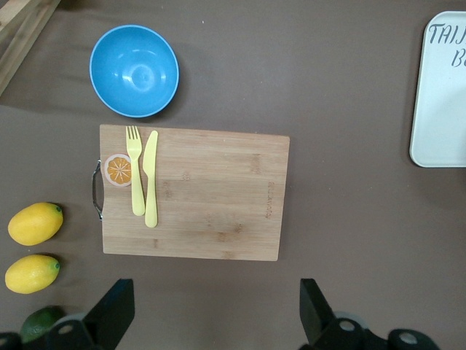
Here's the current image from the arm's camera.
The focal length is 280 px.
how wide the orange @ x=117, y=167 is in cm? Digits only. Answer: 4.6
